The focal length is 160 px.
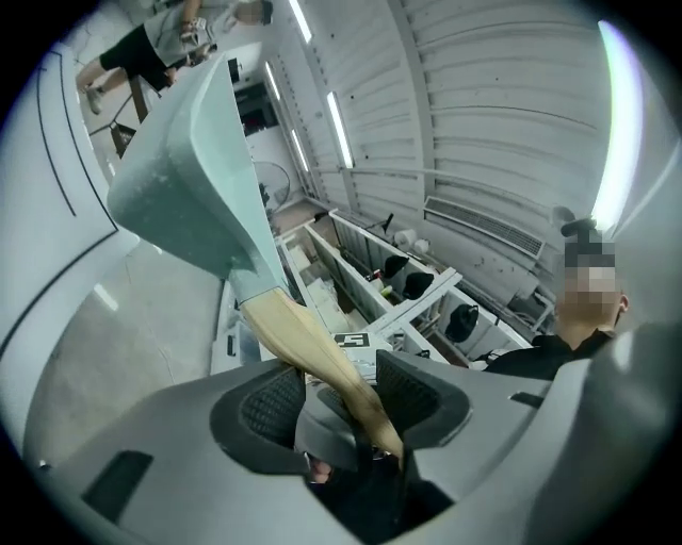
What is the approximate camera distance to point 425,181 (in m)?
1.595

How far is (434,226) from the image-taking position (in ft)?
5.475

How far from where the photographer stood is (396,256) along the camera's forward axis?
1198 mm

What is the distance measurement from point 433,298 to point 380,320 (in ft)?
1.233

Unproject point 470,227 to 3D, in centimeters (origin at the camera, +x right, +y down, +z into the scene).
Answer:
(125.7, -46.6, 127.7)

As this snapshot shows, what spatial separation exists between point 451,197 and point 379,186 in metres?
1.366

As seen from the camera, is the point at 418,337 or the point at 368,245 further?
the point at 368,245

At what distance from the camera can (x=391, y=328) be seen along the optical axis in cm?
87.7

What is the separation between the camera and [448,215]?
142.9 centimetres

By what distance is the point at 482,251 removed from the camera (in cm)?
125.4

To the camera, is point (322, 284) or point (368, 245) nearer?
point (322, 284)

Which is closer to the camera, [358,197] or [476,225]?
[476,225]

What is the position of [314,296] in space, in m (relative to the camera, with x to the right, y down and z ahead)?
(-0.201, 0.167, 1.238)

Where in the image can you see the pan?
(188, 160)

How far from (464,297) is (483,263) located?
79.2 centimetres

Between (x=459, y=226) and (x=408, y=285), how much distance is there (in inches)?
41.08

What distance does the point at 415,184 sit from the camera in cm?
192.7

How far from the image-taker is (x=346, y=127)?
232.0 cm
